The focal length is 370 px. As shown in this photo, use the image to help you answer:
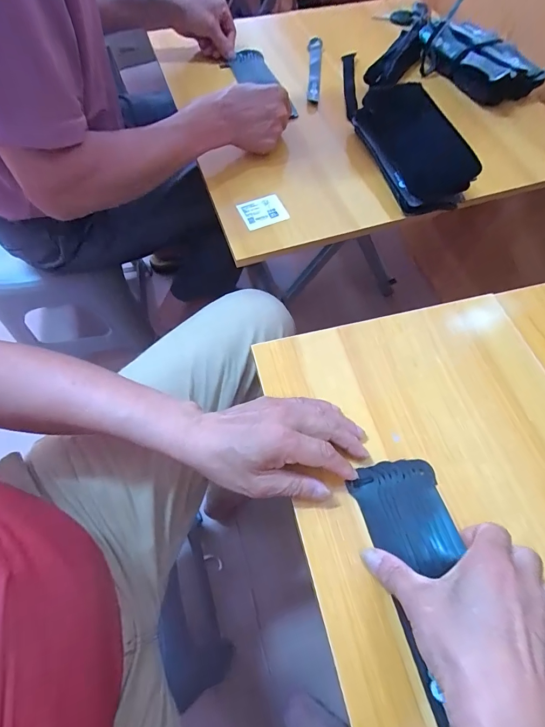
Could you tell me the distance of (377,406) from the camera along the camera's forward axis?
375 millimetres

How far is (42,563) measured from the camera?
0.889ft

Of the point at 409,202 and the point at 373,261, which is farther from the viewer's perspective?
the point at 373,261

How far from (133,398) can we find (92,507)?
0.488ft

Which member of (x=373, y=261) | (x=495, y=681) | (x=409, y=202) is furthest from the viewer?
(x=373, y=261)

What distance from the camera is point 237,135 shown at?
1.609 ft

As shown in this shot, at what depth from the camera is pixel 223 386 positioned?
0.42 m

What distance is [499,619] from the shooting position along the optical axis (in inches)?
8.87

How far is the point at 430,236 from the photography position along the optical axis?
874 mm

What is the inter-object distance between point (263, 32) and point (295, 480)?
0.96 metres

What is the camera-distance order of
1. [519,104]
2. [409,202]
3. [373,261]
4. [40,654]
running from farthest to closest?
[373,261], [519,104], [409,202], [40,654]

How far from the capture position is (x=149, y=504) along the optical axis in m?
0.41

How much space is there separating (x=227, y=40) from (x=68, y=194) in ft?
1.58

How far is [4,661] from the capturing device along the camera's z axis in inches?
8.57

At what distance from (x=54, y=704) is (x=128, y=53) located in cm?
195.4

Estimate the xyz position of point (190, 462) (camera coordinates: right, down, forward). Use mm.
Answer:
(-68, 81, 304)

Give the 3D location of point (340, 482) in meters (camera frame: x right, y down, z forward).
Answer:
(0.062, 0.108, 0.337)

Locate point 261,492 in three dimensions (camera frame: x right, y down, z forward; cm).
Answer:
(-0.9, 10.6, 30.5)

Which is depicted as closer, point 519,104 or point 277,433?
point 277,433

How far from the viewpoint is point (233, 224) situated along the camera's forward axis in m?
0.59

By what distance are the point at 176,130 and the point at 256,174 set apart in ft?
0.44

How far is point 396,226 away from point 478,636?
81.9 centimetres

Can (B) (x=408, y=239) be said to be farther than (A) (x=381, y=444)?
Yes
